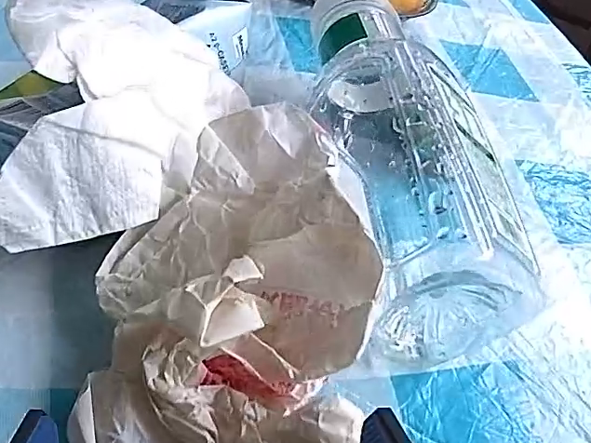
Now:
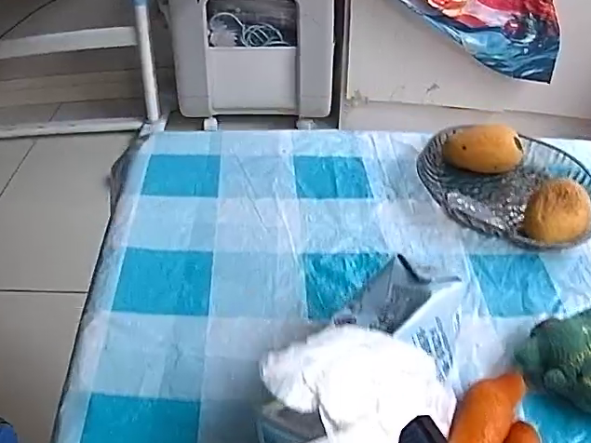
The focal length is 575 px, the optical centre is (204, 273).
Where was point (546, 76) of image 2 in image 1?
out of view
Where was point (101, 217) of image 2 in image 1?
out of view
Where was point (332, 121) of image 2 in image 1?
out of view
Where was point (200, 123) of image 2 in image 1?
out of view
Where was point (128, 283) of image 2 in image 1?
out of view
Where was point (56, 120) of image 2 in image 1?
out of view
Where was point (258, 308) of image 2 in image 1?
hidden
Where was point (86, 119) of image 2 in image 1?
out of view
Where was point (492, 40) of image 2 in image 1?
out of view
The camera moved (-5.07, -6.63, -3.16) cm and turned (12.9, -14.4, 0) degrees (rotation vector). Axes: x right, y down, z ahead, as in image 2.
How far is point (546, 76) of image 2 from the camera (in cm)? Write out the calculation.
Same point in image 1: out of view, so can't triangulate
Depth by eye ≈ 107.8 cm
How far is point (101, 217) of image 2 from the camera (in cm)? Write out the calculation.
Same point in image 1: out of view, so can't triangulate
Depth by eye ≈ 113.7 cm
